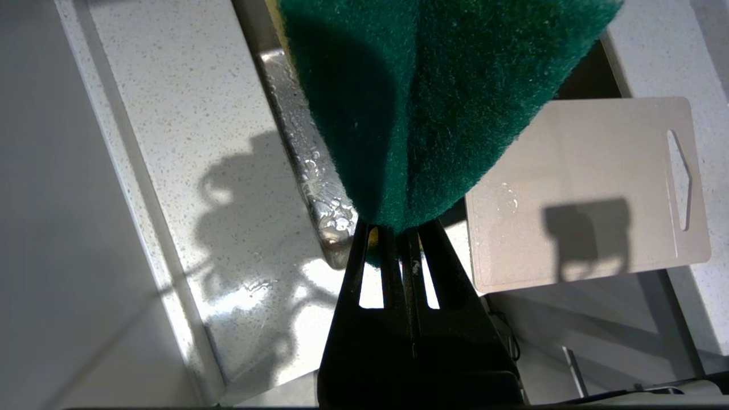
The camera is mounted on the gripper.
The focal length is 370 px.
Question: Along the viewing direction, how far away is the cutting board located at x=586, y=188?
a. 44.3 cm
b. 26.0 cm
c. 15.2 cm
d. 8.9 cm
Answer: a. 44.3 cm

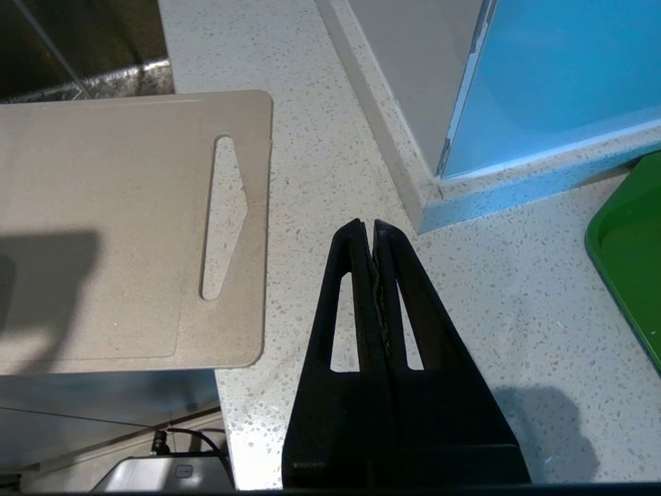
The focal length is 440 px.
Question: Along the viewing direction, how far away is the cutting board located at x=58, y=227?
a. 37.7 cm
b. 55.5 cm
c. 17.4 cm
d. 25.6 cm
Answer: a. 37.7 cm

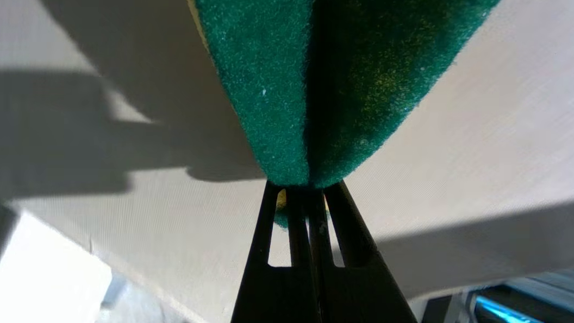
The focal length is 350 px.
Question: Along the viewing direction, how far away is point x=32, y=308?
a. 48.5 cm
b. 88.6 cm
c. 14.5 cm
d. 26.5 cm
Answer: d. 26.5 cm

